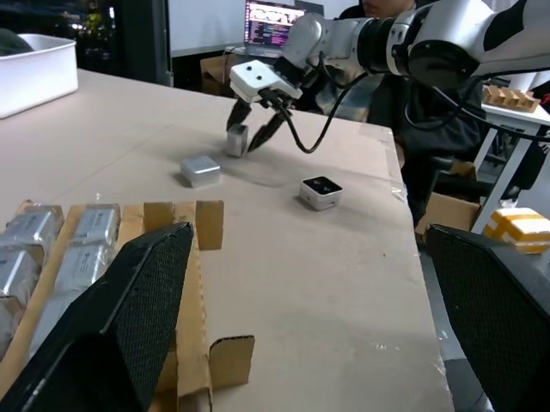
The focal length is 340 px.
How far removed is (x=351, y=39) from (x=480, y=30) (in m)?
0.140

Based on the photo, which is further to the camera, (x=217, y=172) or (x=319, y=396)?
(x=217, y=172)

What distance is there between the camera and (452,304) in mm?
87

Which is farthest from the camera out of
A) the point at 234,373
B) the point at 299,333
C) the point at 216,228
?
the point at 216,228

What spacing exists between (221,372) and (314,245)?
16.6 cm

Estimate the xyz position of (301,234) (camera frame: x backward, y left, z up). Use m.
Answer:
(-0.348, -0.027, -0.026)

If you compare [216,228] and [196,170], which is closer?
[216,228]

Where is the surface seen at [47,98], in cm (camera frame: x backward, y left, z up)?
(-58.0, 39.2, 19.2)

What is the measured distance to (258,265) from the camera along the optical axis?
298mm

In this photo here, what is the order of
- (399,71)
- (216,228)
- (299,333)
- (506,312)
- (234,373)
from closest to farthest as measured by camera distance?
(506,312)
(234,373)
(299,333)
(216,228)
(399,71)

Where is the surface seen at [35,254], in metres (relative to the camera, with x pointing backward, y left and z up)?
(-0.224, 0.159, -0.030)

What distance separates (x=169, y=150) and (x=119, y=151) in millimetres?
66

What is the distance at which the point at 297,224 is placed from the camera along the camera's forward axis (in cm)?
36.2

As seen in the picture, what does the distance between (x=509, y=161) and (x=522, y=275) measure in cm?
149.4

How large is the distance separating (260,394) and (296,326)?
5.8cm

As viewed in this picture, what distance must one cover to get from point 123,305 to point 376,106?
0.976m

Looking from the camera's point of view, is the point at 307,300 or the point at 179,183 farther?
the point at 179,183

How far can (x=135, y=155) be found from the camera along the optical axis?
1.465 ft

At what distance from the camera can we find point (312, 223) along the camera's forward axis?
368 mm

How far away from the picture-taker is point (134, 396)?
65mm

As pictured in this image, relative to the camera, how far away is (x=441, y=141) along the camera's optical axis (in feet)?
2.850

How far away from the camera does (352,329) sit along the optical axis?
0.254 meters

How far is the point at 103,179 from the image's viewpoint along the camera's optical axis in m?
0.385
